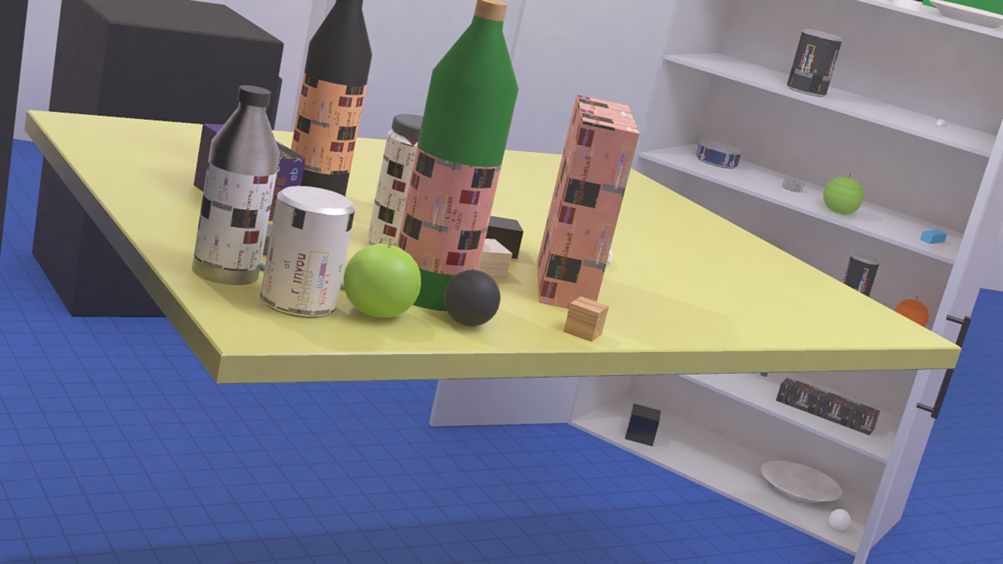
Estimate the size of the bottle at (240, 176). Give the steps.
Real size: about 19.4 cm
Edges: (223, 284), (255, 86)
Apparent size = sqrt((255 - 223)^2 + (284 - 86)^2) = 201 px
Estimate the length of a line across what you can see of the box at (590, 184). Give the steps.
Real size: about 23.9 cm
Edges: (562, 307), (610, 102)
Apparent size = sqrt((610 - 562)^2 + (307 - 102)^2) = 211 px
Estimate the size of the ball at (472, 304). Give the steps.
Real size: about 5.6 cm
Edges: (472, 269), (472, 326)
Apparent size = 326 - 269 = 57 px
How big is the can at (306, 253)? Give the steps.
Real size: about 12.4 cm
Edges: (296, 317), (318, 188)
Apparent size = sqrt((318 - 296)^2 + (317 - 188)^2) = 131 px
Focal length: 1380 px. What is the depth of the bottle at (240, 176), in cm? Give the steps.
Distance = focal length * real size / apparent size = 1380 * 19.4 / 201 = 133.2 cm
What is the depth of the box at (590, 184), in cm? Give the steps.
Distance = focal length * real size / apparent size = 1380 * 23.9 / 211 = 156.3 cm
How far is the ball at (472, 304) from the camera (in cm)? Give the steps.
Distance = focal length * real size / apparent size = 1380 * 5.6 / 57 = 135.6 cm
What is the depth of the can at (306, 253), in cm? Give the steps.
Distance = focal length * real size / apparent size = 1380 * 12.4 / 131 = 130.6 cm
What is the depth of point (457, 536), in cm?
228.6
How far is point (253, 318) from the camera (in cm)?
127.3
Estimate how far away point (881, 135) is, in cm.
265.2
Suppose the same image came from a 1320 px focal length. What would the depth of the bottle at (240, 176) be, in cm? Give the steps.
Distance = focal length * real size / apparent size = 1320 * 19.4 / 201 = 127.4 cm
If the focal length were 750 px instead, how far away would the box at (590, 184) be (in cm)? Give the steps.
Distance = focal length * real size / apparent size = 750 * 23.9 / 211 = 85.0 cm
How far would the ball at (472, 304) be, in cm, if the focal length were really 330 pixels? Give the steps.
Distance = focal length * real size / apparent size = 330 * 5.6 / 57 = 32.4 cm
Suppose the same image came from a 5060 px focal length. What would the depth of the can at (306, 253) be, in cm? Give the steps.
Distance = focal length * real size / apparent size = 5060 * 12.4 / 131 = 479.0 cm
